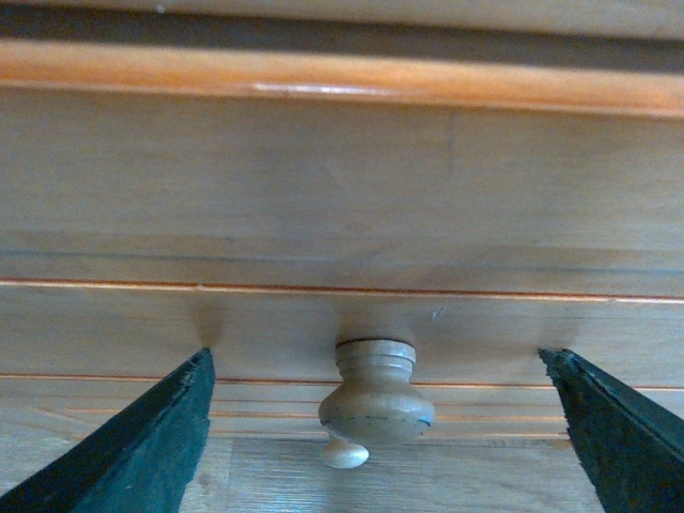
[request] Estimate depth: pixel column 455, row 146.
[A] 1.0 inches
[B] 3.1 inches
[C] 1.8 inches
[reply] [C] 1.8 inches
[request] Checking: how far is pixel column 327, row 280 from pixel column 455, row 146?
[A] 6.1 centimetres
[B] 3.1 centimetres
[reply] [B] 3.1 centimetres
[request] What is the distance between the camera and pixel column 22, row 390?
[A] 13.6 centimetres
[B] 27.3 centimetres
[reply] [A] 13.6 centimetres
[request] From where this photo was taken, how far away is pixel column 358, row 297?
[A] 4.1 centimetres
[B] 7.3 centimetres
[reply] [B] 7.3 centimetres
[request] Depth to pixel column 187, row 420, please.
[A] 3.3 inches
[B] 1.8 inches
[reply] [A] 3.3 inches
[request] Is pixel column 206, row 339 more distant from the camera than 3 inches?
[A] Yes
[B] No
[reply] [A] Yes
